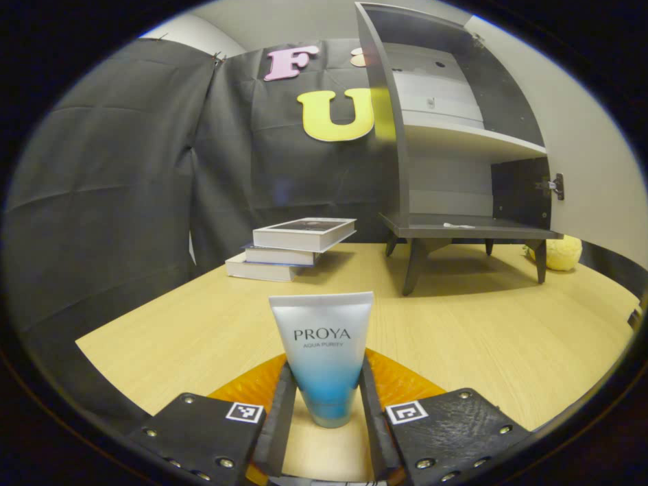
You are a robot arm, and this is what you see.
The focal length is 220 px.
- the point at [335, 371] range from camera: 10.0 cm
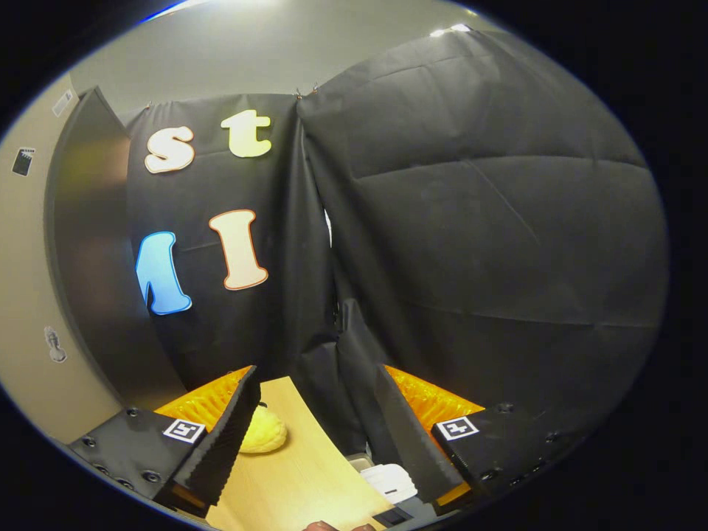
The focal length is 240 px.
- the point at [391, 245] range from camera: 64.3 cm
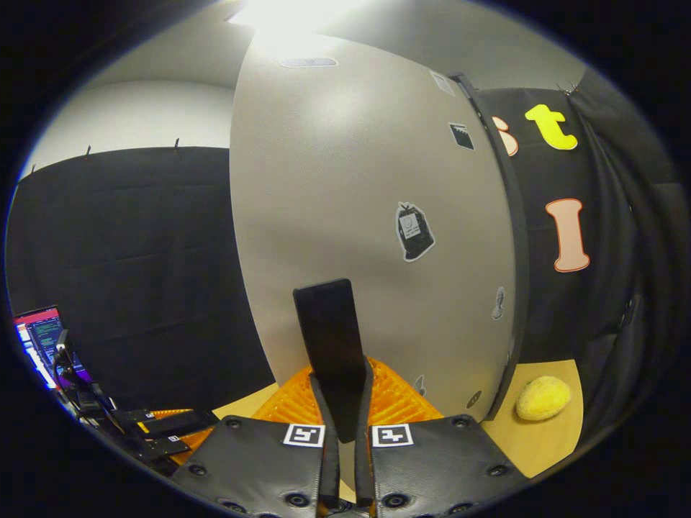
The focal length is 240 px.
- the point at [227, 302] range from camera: 125.2 cm
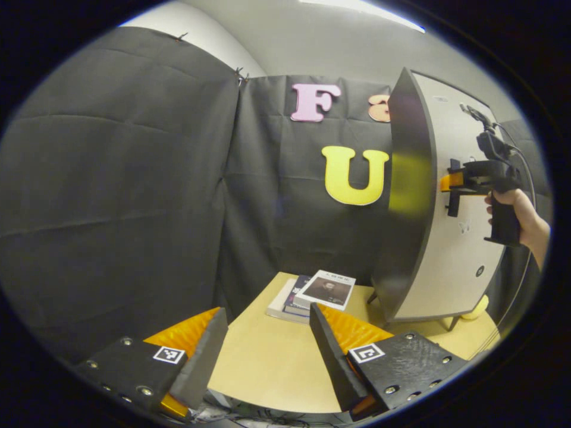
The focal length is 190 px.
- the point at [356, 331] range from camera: 9.5 cm
